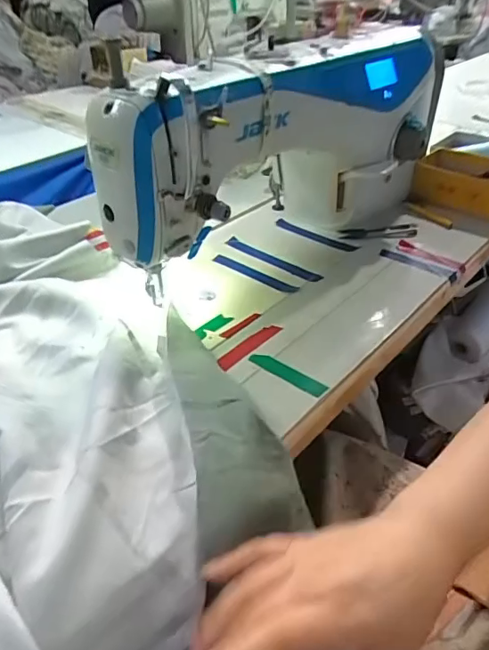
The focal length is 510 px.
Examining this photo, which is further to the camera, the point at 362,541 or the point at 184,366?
the point at 184,366

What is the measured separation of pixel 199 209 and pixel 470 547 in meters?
0.337

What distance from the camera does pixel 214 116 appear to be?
1.371 feet

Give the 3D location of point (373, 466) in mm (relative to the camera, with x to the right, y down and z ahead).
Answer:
(149, 163, 589)

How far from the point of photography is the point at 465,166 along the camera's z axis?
2.359 feet

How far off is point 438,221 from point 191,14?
79.4cm

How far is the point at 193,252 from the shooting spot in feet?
1.698

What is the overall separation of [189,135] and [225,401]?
0.716 ft

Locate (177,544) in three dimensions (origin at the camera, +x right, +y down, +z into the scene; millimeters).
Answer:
(-44, 144, 334)

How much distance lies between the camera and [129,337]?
484 millimetres

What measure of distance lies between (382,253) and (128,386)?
1.180ft

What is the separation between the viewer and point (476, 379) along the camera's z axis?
0.784 m

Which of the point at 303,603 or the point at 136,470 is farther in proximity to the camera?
the point at 136,470

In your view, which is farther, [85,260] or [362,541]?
[85,260]

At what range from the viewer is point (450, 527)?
0.309 metres

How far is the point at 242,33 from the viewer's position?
148.0 cm

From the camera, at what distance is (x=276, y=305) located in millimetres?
553

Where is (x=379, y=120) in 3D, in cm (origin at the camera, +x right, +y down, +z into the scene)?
(15.2, -23.1, 57.4)

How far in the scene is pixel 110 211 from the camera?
0.459m

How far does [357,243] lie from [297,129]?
0.639 feet

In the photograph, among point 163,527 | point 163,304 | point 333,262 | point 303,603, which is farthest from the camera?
point 333,262

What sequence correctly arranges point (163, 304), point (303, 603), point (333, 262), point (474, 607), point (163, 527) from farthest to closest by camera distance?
point (333, 262)
point (163, 304)
point (474, 607)
point (163, 527)
point (303, 603)

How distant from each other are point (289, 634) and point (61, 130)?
112.8cm
